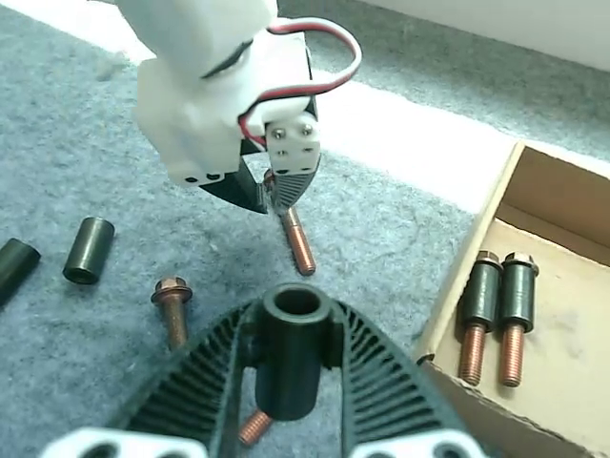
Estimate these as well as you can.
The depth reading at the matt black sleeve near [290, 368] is 11.2cm.
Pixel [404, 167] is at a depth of 30.4cm.
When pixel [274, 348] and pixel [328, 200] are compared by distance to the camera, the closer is pixel [274, 348].
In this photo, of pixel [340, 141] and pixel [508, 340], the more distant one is pixel [340, 141].
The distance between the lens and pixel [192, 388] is 8.7cm.
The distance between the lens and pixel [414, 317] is 23.6cm.
